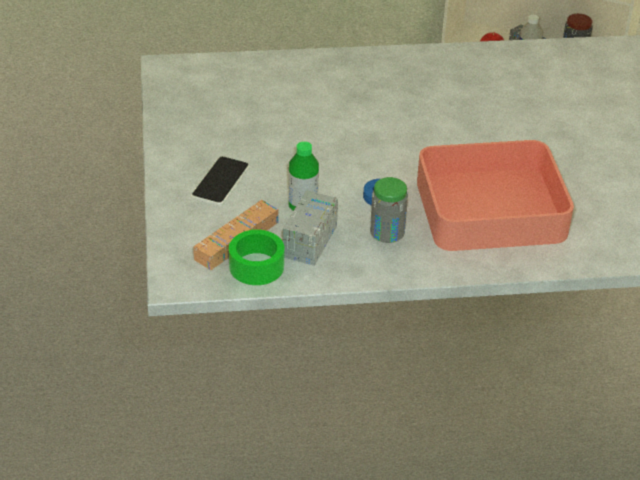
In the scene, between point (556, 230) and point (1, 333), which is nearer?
point (556, 230)

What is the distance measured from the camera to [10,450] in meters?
3.25

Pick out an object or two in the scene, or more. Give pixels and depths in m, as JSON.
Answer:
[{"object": "jar", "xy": [389, 210], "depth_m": 2.548}, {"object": "box", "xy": [310, 227], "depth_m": 2.525}]

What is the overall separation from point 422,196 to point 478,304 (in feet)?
3.41

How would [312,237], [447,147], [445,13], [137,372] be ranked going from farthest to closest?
1. [445,13]
2. [137,372]
3. [447,147]
4. [312,237]

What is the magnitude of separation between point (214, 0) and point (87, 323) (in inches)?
65.00

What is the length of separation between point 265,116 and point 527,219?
2.130ft

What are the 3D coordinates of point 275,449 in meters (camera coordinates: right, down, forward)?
(-0.106, 0.501, 3.276)

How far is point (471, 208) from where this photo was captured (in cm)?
268.9

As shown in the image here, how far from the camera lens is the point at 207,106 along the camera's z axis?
293.2cm

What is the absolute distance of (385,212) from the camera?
2.55 metres

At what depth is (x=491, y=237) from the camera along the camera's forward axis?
8.484ft

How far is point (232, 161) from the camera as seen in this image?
2.77 metres

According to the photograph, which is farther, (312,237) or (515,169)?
(515,169)

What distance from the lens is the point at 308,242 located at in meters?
2.52

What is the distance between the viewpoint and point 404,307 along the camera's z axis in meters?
3.66

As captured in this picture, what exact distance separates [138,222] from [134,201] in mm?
96

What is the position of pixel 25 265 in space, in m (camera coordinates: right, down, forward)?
(-0.806, 0.070, 3.749)
